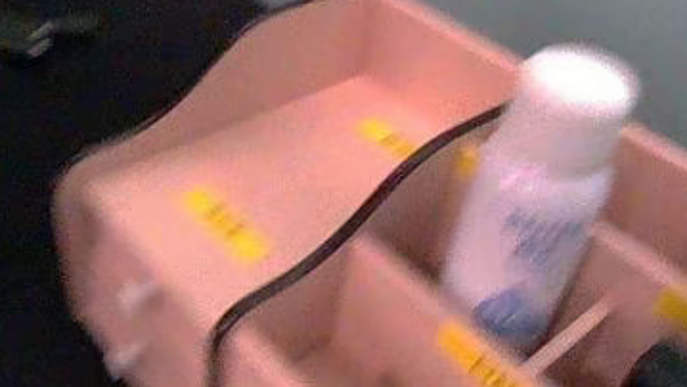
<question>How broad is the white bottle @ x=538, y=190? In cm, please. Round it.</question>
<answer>4 centimetres</answer>
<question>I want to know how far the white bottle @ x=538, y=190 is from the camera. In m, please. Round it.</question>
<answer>0.23 metres</answer>
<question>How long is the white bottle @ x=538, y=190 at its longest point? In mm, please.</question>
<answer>103 millimetres</answer>
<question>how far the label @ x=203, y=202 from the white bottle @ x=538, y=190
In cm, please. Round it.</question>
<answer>15 centimetres</answer>
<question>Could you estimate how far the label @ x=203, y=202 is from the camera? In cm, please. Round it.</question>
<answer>33 centimetres</answer>
